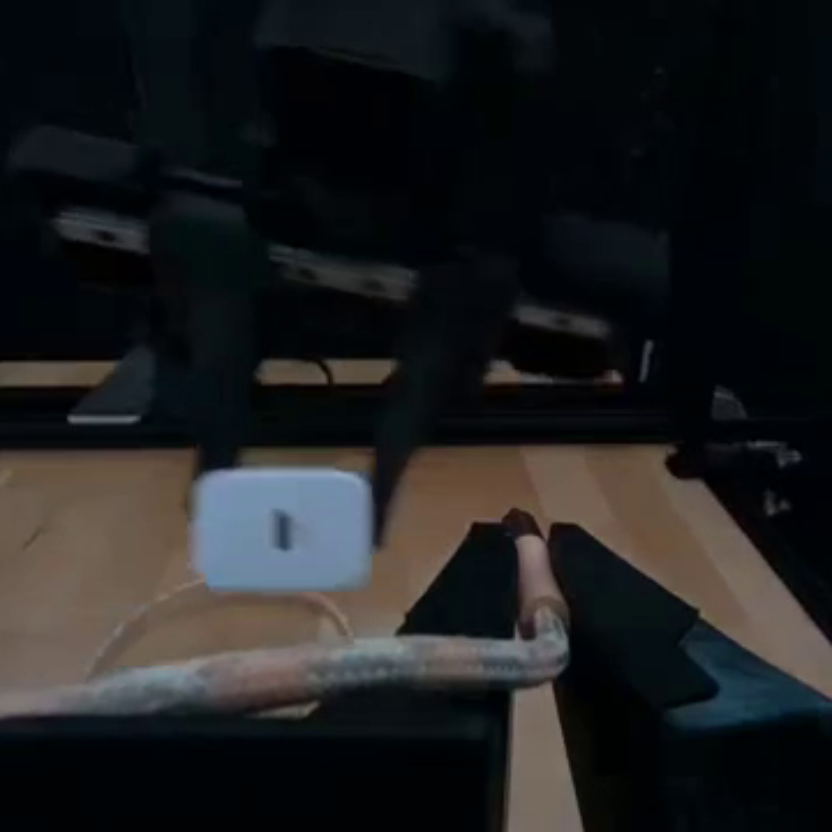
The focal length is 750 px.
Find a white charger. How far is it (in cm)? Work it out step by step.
Location: (285, 518)
Endpoints: (192, 529), (370, 529)
Span in the image = 370 - 192 = 178 px
Physical span ≈ 4.2 cm
Distance = focal length · physical span / span in the image = 750 · 4.2 / 178 = 17.7 cm
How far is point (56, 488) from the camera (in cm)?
48.7
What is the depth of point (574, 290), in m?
0.218
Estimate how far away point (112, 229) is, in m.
0.208
